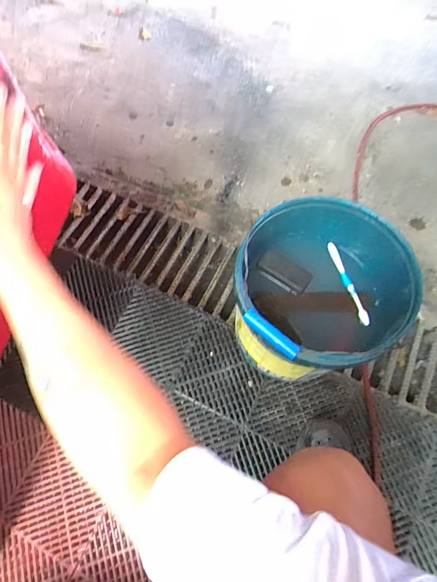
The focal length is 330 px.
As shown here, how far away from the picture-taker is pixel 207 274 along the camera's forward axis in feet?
3.02

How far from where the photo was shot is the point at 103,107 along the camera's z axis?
3.639 feet

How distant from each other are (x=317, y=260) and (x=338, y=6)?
146.7cm

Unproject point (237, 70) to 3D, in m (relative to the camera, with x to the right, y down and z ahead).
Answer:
(0.070, -0.808, 1.207)

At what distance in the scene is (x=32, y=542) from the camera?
68.7cm

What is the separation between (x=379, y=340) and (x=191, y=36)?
1.30 metres

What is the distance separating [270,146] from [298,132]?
4.48 inches

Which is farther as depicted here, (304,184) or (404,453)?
(304,184)

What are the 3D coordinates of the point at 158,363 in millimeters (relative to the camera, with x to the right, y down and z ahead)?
(-151, 182, 818)

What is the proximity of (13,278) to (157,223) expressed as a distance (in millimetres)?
715

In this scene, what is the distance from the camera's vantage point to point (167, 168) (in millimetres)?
1034

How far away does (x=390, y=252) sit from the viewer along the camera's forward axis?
63.0 cm

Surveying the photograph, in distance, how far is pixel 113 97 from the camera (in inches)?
44.08

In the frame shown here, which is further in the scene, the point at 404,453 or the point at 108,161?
the point at 108,161

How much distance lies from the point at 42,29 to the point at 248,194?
111.3 centimetres

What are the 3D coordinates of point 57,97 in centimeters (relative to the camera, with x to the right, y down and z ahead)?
(-55.5, -66.5, 113.5)

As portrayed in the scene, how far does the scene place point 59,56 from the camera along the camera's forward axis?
1232mm

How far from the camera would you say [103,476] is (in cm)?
30.1

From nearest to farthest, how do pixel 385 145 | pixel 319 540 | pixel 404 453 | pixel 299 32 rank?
pixel 319 540 → pixel 404 453 → pixel 385 145 → pixel 299 32

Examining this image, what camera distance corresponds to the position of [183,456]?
0.30 m

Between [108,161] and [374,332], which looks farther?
[108,161]

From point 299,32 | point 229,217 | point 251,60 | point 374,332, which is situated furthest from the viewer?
point 299,32

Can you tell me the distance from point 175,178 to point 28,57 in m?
0.80
